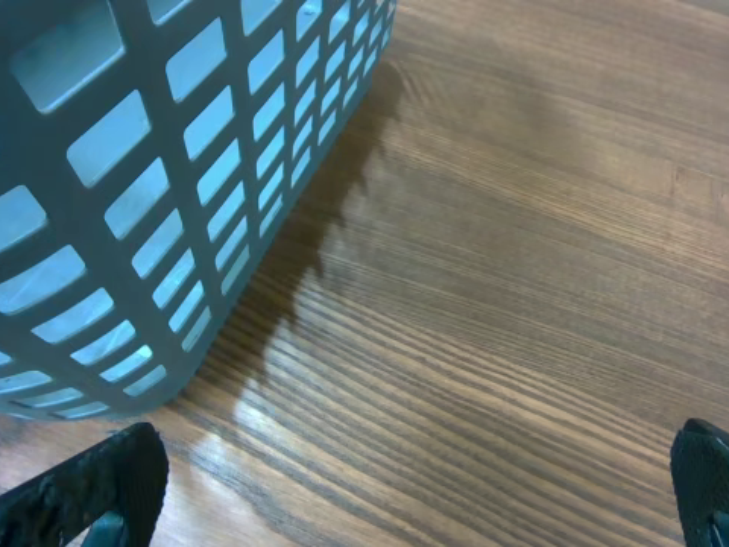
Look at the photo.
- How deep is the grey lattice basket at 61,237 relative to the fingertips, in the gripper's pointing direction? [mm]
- 38mm
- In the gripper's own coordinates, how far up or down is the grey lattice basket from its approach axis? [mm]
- up: 29mm
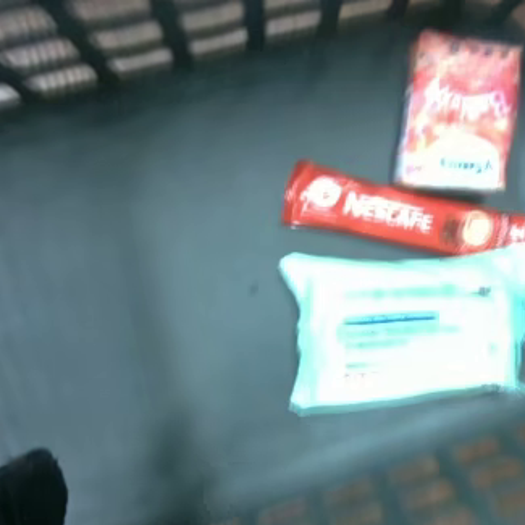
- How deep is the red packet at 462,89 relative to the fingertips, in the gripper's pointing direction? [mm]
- 210mm
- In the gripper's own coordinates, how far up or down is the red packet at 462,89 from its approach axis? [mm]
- up: 48mm
